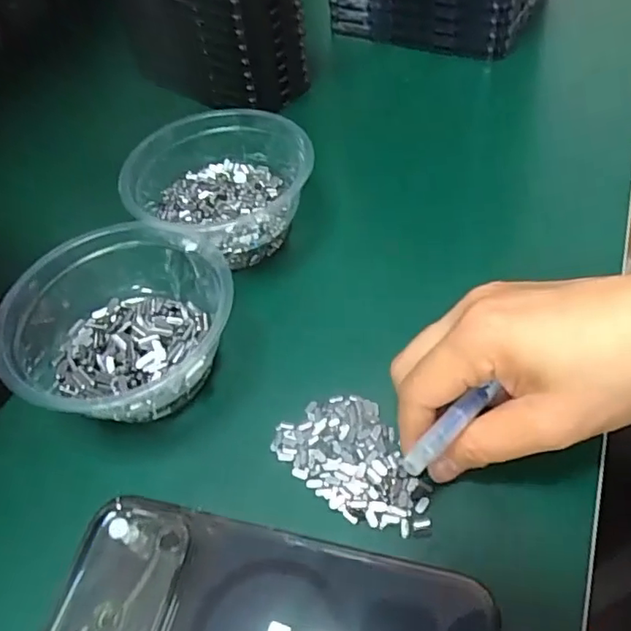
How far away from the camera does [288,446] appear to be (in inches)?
11.03

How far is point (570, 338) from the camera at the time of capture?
21.2 centimetres

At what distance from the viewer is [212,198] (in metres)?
0.37

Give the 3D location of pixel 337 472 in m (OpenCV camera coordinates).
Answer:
(0.010, 0.072, 0.269)

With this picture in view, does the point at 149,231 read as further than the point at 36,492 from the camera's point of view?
Yes

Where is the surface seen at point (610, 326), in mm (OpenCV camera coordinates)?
(109, 4, 212)

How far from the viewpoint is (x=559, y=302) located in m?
0.22

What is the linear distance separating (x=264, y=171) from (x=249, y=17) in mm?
111

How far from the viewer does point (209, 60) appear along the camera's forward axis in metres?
0.44

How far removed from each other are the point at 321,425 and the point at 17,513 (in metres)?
0.14

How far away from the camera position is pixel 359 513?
25.7 cm

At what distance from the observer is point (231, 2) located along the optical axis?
15.31 inches

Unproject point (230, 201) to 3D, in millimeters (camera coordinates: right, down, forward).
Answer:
(-54, -72, 373)

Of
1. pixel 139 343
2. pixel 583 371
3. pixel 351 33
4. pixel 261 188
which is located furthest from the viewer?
pixel 351 33

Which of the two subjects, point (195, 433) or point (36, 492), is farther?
point (195, 433)

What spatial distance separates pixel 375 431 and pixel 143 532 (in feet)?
0.37

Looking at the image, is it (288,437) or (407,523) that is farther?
(288,437)

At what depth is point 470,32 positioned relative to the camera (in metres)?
0.48

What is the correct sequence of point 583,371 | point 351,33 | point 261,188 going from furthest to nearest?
point 351,33 → point 261,188 → point 583,371

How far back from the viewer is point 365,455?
27.0 centimetres

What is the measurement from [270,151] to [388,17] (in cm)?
20.8

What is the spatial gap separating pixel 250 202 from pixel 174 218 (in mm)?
48

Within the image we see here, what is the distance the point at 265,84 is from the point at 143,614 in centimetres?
37.1
